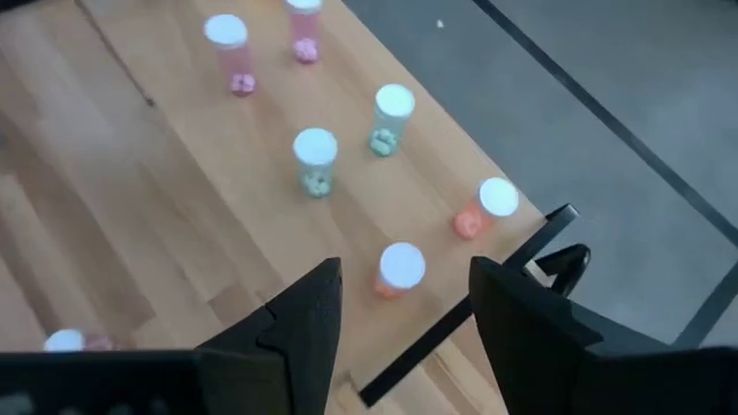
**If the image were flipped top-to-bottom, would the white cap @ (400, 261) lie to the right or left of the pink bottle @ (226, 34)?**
Right

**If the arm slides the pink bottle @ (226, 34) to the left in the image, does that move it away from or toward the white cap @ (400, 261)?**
Away from

